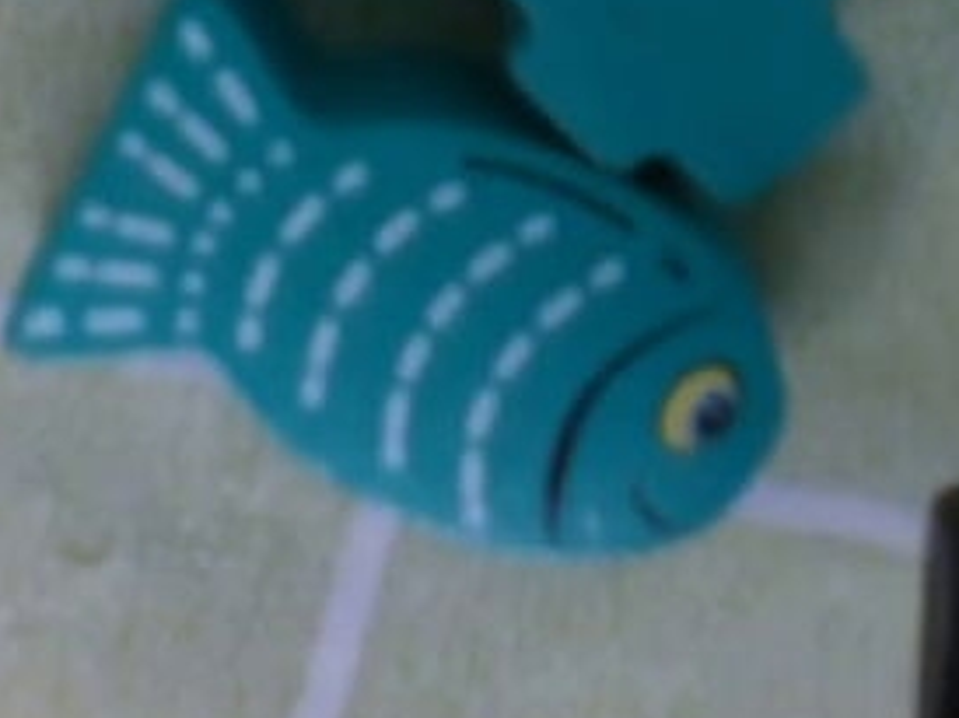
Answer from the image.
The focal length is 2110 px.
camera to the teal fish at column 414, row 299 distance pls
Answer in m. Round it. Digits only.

0.13

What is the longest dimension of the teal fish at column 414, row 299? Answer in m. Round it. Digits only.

0.05

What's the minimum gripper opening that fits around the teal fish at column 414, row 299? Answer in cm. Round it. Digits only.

3

